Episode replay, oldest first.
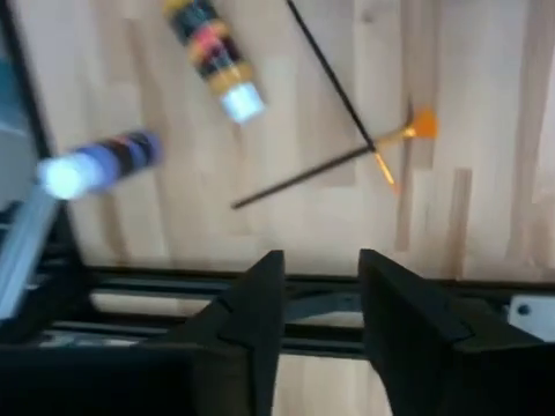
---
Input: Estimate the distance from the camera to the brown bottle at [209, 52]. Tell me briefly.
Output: Its depth is about 25.9 cm.
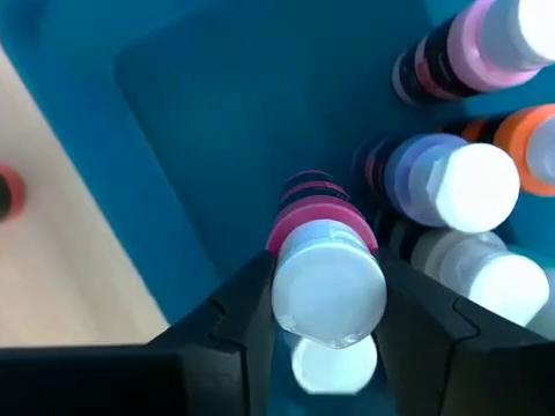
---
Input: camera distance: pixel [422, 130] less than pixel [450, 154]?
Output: No.
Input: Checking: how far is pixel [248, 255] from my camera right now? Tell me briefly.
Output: 21.6 cm.
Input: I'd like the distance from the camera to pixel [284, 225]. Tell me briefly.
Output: 11.1 cm, roughly.
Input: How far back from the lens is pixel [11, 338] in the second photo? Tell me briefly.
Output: Roughly 22.2 cm from the viewpoint.
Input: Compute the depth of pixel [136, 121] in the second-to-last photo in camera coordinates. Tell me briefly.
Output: 32.5 cm, roughly.
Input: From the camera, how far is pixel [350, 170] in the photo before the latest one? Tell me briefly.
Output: It's 29.6 cm away.
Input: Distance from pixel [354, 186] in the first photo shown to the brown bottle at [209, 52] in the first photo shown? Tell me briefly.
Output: It comes to 14.6 cm.
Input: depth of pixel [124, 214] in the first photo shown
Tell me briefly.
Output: Its depth is about 35.9 cm.
